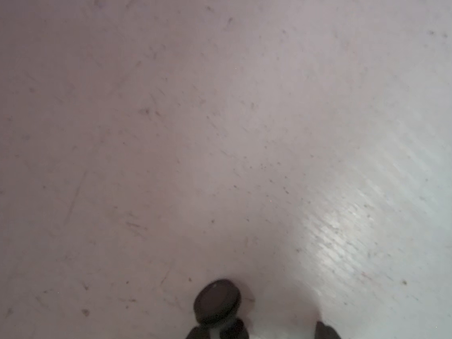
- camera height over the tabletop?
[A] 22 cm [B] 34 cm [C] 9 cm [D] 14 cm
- [C] 9 cm
